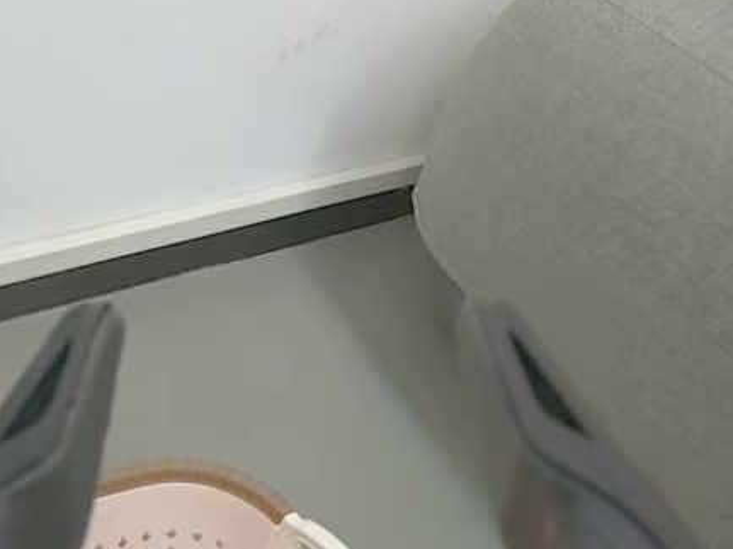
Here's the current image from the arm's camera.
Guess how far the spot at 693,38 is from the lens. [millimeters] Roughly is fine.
468 mm
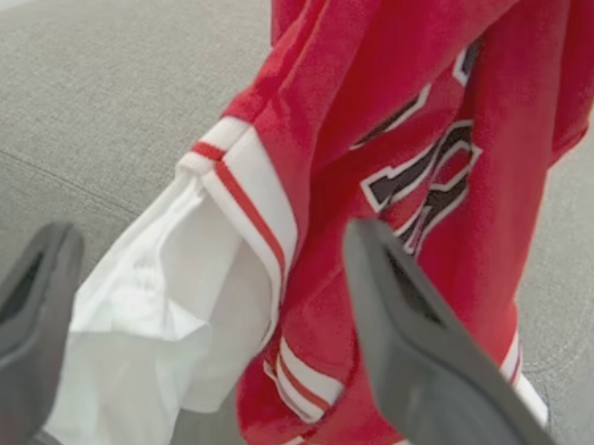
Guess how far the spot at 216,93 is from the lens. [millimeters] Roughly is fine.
446 mm
